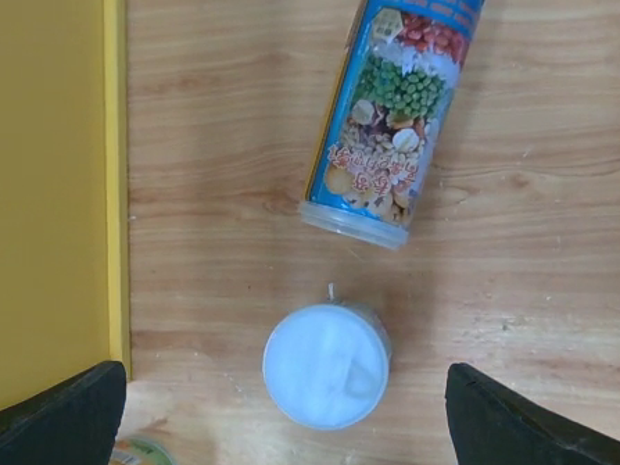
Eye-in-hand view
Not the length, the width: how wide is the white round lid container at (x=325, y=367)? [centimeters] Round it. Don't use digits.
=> Seven centimetres.
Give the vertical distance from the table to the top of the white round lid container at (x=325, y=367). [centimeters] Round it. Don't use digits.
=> Seven centimetres.
